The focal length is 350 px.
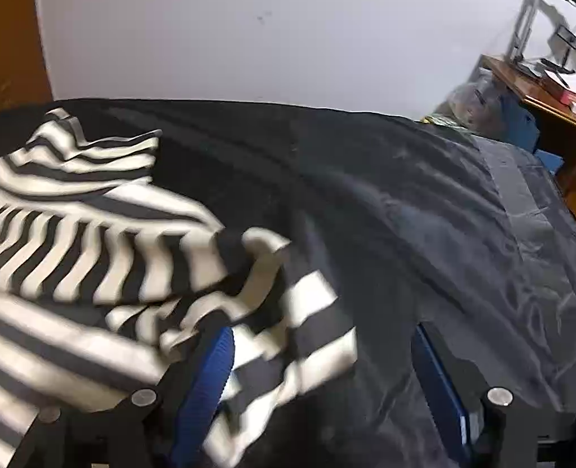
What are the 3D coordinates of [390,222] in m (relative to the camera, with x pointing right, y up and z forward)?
(0.076, 0.009, 0.254)

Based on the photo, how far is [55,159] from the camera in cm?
26.6

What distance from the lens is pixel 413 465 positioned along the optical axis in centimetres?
13.7

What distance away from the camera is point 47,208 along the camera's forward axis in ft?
0.765

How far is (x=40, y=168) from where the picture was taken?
255 millimetres

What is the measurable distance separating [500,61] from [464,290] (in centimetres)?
143.2

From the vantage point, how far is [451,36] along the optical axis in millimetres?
1155

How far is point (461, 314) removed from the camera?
19.9 centimetres

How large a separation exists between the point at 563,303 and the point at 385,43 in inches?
53.15

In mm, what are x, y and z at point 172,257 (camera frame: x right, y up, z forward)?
(-62, -12, 178)

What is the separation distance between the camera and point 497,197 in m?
0.283

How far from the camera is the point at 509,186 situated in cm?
29.5

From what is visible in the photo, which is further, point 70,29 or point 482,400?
point 70,29

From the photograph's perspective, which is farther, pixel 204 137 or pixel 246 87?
pixel 246 87

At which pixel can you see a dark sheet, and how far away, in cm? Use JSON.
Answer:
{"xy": [429, 235], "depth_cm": 24.6}

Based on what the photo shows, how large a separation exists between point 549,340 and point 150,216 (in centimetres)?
28.9

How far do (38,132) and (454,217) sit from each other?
397 millimetres

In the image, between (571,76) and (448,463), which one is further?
(571,76)
